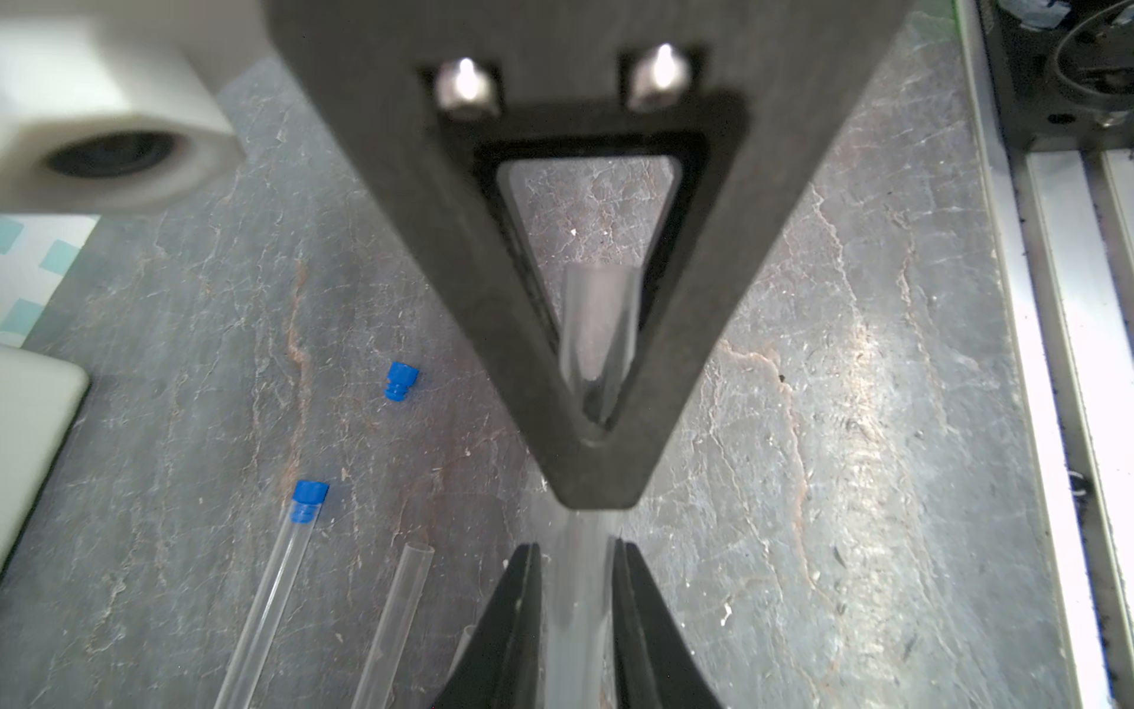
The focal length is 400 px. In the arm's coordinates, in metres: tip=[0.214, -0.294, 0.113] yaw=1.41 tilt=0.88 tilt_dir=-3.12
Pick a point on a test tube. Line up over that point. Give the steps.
Test tube: pixel (261, 624)
Going straight down, the gripper lands at: (574, 568)
Gap right in the image ≈ -0.198 m
Gap up in the image ≈ -0.037 m
Image right, in the arm's axes = (cos(yaw), sin(yaw)) = (cos(1.41), sin(1.41)) = (0.160, 0.987)
Image up, in the arm's axes = (-sin(yaw), cos(yaw)) = (-0.987, 0.160)
Move = gap right * image right + gap up * image up = -0.198 * (0.160, 0.987) + (-0.037) * (-0.987, 0.160) = (0.005, -0.201) m
Target = tip + move = (0.214, -0.294) + (0.005, -0.201) = (0.219, -0.495) m
Distance to move = sqrt(0.005^2 + (-0.201)^2) = 0.201 m
Already lined up (within 0.02 m)? 0.201 >= 0.02, so no
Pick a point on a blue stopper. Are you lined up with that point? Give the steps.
Blue stopper: pixel (403, 375)
Going straight down, the gripper lands at: (574, 568)
Gap right in the image ≈ -0.123 m
Gap up in the image ≈ 0.084 m
Image right, in the arm's axes = (cos(yaw), sin(yaw)) = (cos(1.41), sin(1.41)) = (0.160, 0.987)
Image up, in the arm's axes = (-sin(yaw), cos(yaw)) = (-0.987, 0.160)
Move = gap right * image right + gap up * image up = -0.123 * (0.160, 0.987) + 0.084 * (-0.987, 0.160) = (-0.103, -0.108) m
Target = tip + move = (0.214, -0.294) + (-0.103, -0.108) = (0.111, -0.402) m
Distance to move = sqrt((-0.103)^2 + (-0.108)^2) = 0.149 m
Lined up (within 0.02 m)? 0.149 >= 0.02, so no
